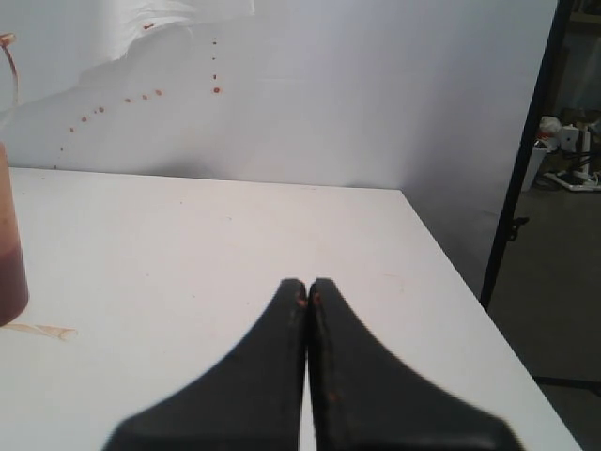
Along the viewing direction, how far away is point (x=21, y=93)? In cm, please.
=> 63.5 centimeters
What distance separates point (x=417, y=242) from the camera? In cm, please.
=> 61.0 centimeters
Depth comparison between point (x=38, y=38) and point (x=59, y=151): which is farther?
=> Point (x=59, y=151)
